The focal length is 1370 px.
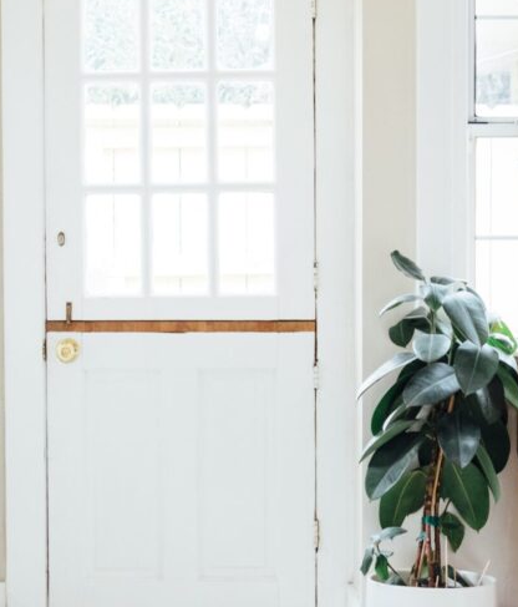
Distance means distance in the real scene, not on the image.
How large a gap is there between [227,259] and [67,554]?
39.0 inches

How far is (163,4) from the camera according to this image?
405cm

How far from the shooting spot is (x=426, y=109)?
378cm

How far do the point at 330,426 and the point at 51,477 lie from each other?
33.0 inches

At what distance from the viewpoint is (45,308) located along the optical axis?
13.3 ft

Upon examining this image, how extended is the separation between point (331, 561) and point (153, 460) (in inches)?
23.9

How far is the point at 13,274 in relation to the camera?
4.03 m

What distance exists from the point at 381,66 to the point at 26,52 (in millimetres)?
1044

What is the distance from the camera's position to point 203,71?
4.04 metres

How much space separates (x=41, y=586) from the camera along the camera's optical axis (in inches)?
159

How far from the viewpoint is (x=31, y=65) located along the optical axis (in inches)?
158

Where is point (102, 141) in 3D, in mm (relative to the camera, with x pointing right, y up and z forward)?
(-461, 477, 4044)

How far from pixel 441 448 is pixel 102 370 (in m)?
1.09

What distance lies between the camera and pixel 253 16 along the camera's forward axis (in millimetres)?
4054

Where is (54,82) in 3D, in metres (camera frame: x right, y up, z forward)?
(-0.60, 0.65, 4.03)

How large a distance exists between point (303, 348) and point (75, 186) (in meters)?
0.82

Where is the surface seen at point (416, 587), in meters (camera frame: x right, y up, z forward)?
(0.41, -0.73, 3.55)

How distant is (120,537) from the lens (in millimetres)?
4045
